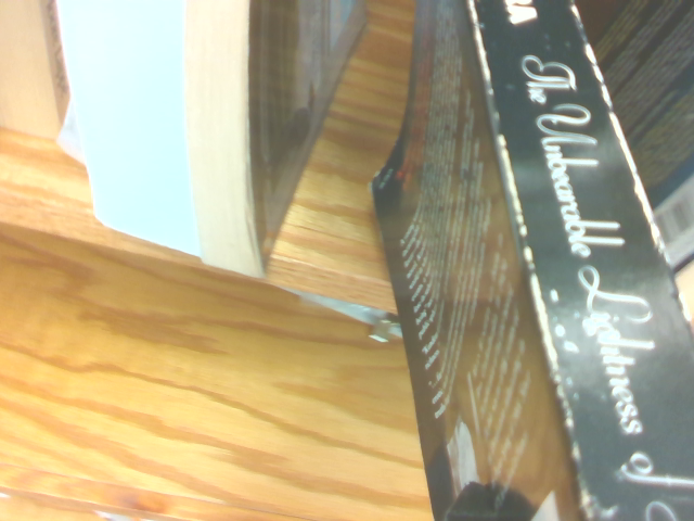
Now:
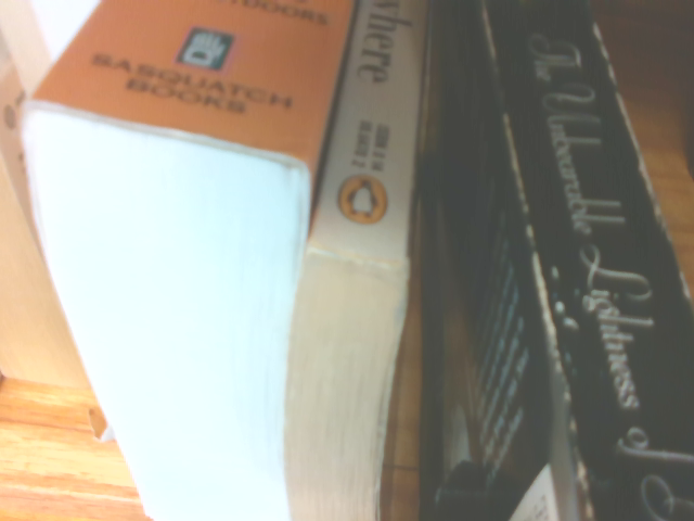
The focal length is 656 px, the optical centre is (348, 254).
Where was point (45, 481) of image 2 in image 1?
[22, 189]
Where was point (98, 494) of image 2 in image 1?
[60, 202]
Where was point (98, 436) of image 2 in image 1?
[63, 168]
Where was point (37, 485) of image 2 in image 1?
[16, 191]
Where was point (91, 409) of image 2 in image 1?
[60, 153]
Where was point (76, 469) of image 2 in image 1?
[45, 186]
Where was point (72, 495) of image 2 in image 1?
[41, 201]
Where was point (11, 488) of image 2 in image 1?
out of view
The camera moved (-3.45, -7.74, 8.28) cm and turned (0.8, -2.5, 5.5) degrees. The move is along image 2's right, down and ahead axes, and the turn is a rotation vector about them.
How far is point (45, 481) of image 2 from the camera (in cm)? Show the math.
In image 1: (22, 189)
Lens distortion: small
Corrected for the turn = (22, 189) rotated by (-0.8, 2.5, -5.5) degrees = (53, 229)
Shift in y = 229 - 481 = -252 px
Pixels from centre = 229 - 254 = -25 px
Depth = (focal length * move down - pixels from centre * move ahead) / shift = (656 * (-7.74) - (-25) * 8.28) / (-252) = (-5077.44 - (-207)) / (-252) = -4870.44 / (-252) = 19.3 cm
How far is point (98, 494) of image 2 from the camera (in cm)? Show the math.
In image 1: (60, 202)
Lens distortion: small
Corrected for the turn = (60, 202) rotated by (-0.8, 2.5, -5.5) degrees = (91, 238)
Shift in y = 238 - 494 = -256 px
Pixels from centre = 238 - 254 = -16 px
Depth = (focal length * move down - pixels from centre * move ahead) / shift = (656 * (-7.74) - (-16) * 8.28) / (-256) = (-5077.44 - (-132.48)) / (-256) = -4944.96 / (-256) = 19.3 cm
